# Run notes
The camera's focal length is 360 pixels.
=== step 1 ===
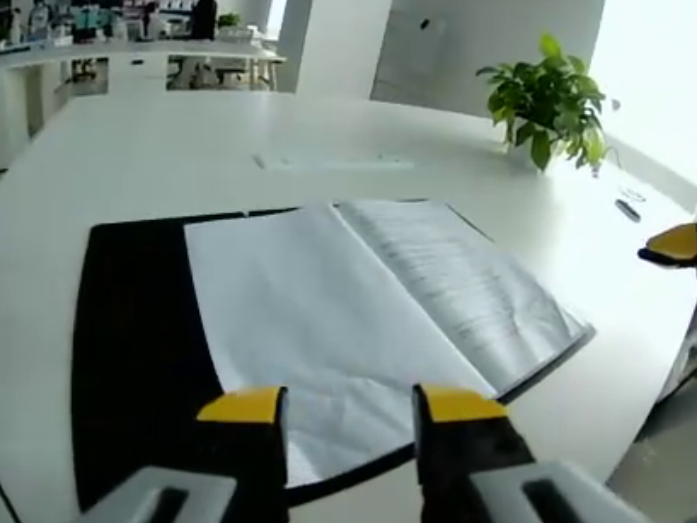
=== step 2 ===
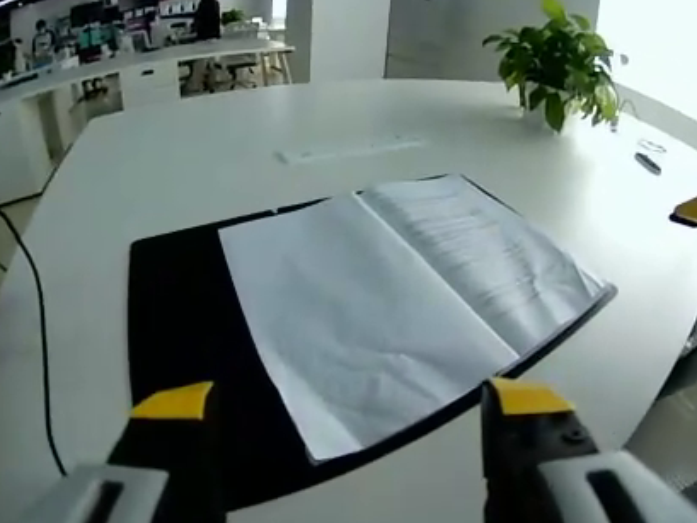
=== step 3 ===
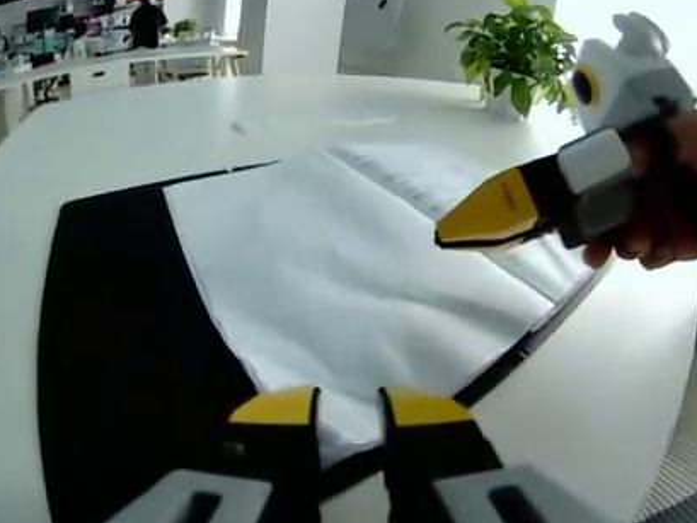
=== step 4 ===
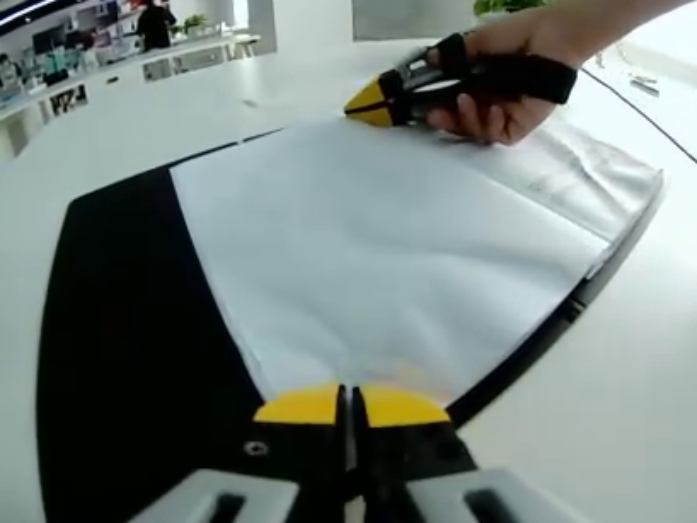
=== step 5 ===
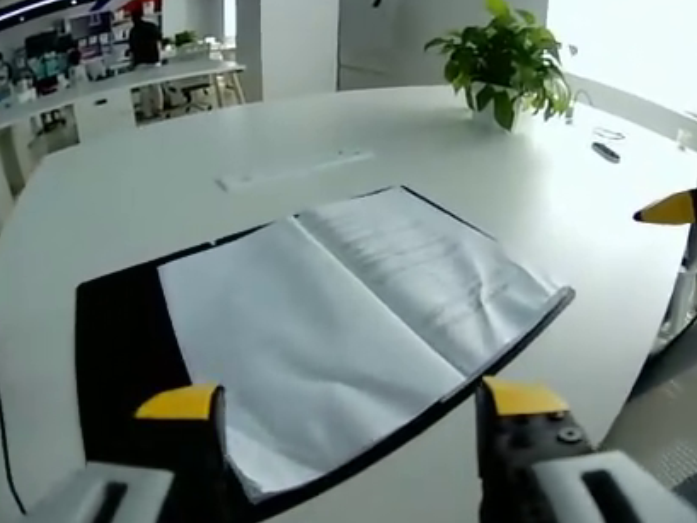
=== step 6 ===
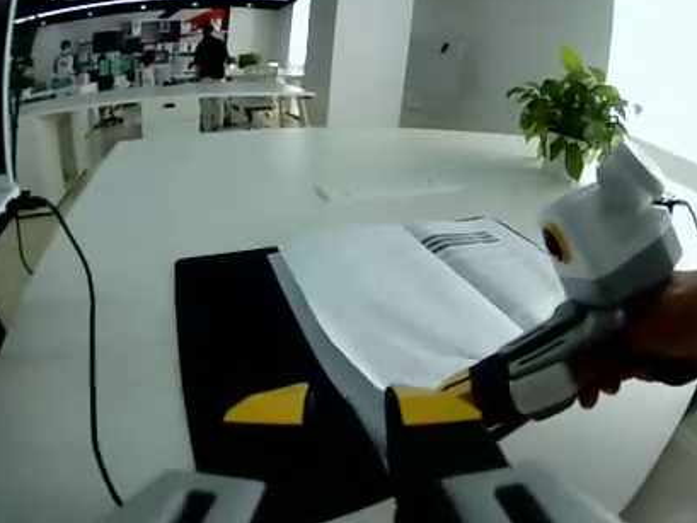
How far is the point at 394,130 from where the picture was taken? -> about 46.5 inches
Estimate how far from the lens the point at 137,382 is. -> about 9.4 inches
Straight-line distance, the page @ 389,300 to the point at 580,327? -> about 8.6 inches
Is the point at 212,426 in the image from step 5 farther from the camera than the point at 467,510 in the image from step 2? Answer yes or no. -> no
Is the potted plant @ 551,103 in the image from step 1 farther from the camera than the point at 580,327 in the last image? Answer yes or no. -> yes
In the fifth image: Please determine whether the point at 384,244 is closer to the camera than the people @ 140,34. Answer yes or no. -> yes
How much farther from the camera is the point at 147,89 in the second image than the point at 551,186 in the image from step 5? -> 48.5 inches
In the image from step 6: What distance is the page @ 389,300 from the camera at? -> about 14.1 inches
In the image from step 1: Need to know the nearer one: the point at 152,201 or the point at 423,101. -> the point at 152,201
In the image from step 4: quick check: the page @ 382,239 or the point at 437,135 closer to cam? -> the page @ 382,239
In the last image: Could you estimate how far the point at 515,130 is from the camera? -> about 104.4 inches
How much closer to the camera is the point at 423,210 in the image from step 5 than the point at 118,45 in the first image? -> 57.8 inches
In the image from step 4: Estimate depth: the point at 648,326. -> about 5.2 inches
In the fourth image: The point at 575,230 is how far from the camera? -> about 7.0 inches
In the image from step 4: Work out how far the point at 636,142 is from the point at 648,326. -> about 13.0 inches
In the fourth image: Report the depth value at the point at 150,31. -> about 122.8 inches
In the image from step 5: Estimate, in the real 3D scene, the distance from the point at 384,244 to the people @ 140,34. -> about 178.7 inches
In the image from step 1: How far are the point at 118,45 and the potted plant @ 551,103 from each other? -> about 113.1 inches
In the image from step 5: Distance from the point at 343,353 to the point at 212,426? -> about 8.5 inches
